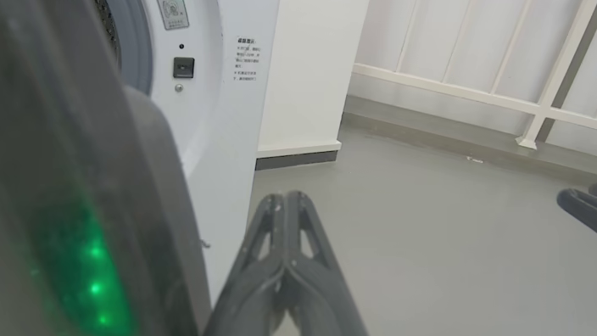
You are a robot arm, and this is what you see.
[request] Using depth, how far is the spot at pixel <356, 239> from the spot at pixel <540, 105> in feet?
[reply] 3.8
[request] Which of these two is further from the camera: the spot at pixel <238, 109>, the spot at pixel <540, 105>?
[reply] spot at pixel <540, 105>
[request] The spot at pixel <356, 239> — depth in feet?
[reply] 3.5
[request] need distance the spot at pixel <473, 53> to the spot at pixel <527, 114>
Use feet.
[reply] 1.2
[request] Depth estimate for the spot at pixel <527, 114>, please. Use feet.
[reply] 5.9
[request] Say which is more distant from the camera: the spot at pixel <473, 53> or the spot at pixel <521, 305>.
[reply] spot at pixel <473, 53>
